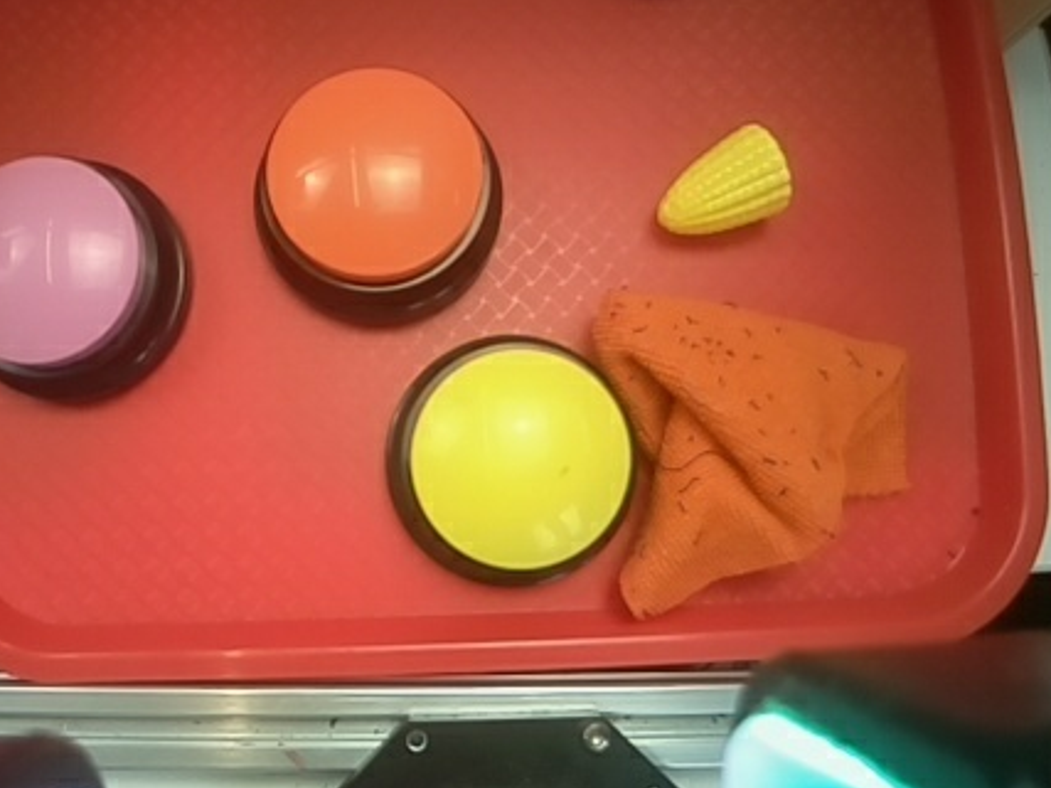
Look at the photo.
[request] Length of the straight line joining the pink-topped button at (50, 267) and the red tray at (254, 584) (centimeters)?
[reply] 12.6 centimeters.
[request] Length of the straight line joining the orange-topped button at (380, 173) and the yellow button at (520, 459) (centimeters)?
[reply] 10.2 centimeters.
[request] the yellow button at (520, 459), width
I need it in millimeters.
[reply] 81 millimeters.
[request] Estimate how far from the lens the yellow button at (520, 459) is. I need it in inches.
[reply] 10.2 inches.
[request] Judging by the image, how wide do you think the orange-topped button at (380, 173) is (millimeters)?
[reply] 76 millimeters.
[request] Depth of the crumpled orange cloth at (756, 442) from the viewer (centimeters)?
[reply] 25.4 centimeters.
